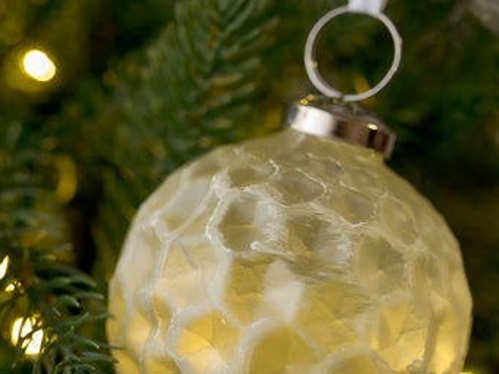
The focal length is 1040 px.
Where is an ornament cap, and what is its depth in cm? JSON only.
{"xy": [339, 122], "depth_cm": 21.5}
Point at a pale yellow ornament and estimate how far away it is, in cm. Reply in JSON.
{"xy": [289, 309], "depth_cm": 19.2}
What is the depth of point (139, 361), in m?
0.205
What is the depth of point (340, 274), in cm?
19.4
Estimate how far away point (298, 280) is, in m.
0.193
